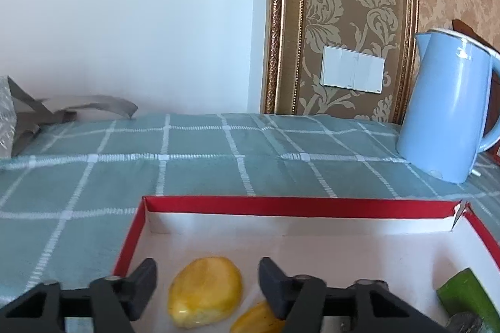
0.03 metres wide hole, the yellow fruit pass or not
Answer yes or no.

No

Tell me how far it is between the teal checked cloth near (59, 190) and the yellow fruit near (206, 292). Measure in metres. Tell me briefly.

Roughly 0.211 metres.

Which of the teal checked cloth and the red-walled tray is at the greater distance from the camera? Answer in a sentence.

The teal checked cloth is further.

